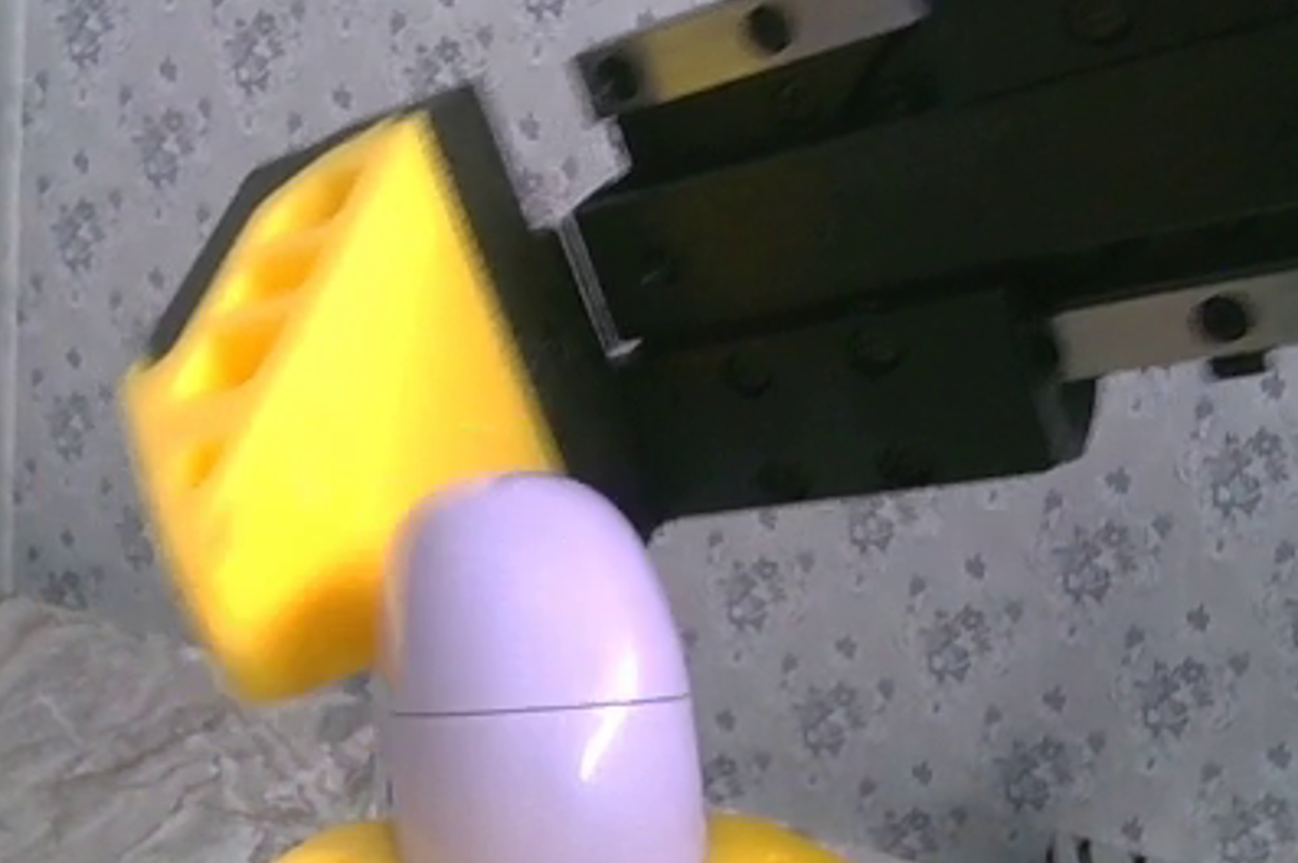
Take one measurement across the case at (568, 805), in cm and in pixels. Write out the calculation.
True size ≈ 1.9 cm
Endpoints: (398, 822), (700, 792)
Apparent size = √((700 − 398)² + (822 − 792)²) = 303 px
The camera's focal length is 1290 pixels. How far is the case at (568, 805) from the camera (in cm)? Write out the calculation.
Depth = focal length × true size ÷ apparent size = 1290 × 1.9 ÷ 303 = 8.1 cm
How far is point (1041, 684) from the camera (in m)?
0.708
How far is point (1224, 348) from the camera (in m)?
0.142
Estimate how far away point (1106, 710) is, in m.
0.701
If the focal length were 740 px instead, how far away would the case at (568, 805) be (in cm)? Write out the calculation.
Depth = focal length × true size ÷ apparent size = 740 × 1.9 ÷ 303 = 4.6 cm
